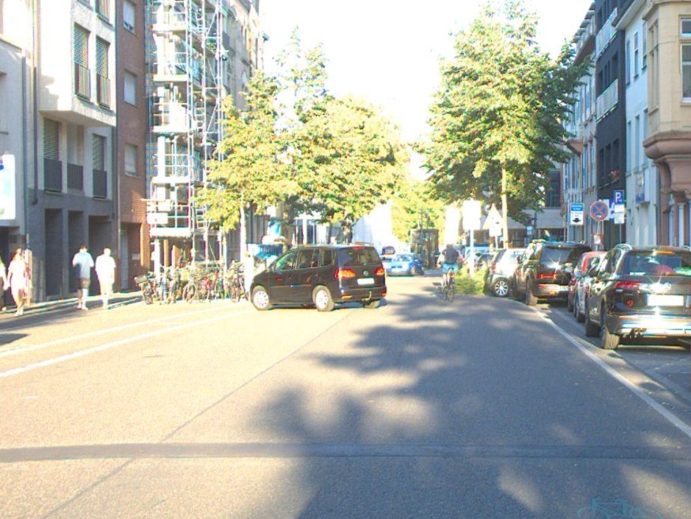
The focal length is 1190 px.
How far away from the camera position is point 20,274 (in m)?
32.1

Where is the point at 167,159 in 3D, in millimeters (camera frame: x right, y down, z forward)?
(-7464, -4050, 51521)

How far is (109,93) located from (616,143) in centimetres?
2164

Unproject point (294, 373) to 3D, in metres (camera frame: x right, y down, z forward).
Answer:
(-0.63, 1.35, 14.89)

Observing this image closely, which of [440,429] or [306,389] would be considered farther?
[306,389]

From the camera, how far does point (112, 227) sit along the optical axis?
46.4m

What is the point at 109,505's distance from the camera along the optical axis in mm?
7351

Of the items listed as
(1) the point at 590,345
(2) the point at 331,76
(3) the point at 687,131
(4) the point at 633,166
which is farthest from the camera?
(2) the point at 331,76

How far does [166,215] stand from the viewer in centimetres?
5109

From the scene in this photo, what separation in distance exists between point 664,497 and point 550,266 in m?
24.4

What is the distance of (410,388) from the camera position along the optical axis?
1330 centimetres

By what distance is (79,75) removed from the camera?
39.3 metres

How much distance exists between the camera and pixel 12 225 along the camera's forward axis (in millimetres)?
36555

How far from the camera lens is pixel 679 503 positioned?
7.22 m

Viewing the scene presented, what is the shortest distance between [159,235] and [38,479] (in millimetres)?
42444

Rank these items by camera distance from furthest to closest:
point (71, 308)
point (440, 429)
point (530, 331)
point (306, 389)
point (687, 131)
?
point (71, 308)
point (687, 131)
point (530, 331)
point (306, 389)
point (440, 429)

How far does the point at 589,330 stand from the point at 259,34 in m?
60.2

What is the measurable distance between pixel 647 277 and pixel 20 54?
954 inches

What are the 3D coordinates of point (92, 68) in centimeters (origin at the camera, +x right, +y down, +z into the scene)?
(-834, -608, 4073)

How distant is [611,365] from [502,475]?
8.47 m

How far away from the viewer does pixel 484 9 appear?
1706 inches

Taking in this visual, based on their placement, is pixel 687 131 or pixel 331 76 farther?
pixel 331 76
